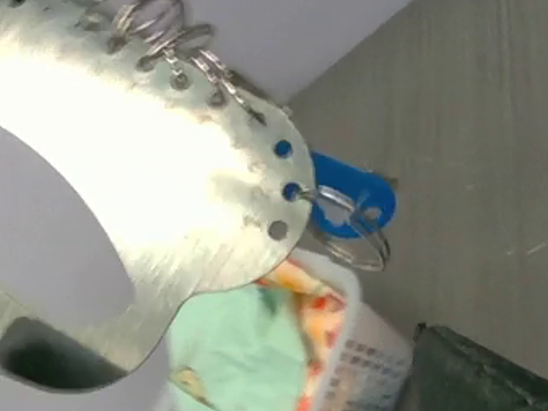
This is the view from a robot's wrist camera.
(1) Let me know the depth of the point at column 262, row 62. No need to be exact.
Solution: Roughly 99 centimetres from the viewpoint.
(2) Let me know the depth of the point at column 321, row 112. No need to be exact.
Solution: Roughly 91 centimetres from the viewpoint.
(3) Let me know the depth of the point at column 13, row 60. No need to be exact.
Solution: Roughly 17 centimetres from the viewpoint.
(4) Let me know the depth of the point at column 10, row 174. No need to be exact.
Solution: Roughly 83 centimetres from the viewpoint.
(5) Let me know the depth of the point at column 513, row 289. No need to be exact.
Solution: Roughly 54 centimetres from the viewpoint.
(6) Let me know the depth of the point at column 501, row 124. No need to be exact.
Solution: Roughly 63 centimetres from the viewpoint.
